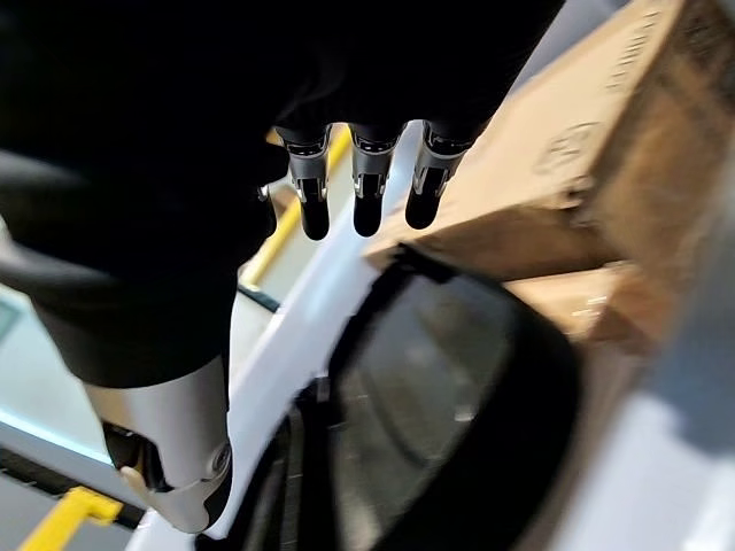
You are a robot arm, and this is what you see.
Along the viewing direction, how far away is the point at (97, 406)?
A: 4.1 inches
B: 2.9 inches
B
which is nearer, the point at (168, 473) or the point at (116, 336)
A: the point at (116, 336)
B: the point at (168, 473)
A
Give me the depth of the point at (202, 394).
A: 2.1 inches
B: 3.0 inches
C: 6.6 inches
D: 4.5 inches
B
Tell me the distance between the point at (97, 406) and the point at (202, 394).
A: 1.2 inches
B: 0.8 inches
B
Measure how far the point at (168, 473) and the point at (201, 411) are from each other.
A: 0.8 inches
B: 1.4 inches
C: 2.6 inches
A
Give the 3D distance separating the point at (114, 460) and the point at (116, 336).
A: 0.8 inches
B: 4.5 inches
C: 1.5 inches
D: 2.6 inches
C
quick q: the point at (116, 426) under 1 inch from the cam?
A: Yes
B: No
B
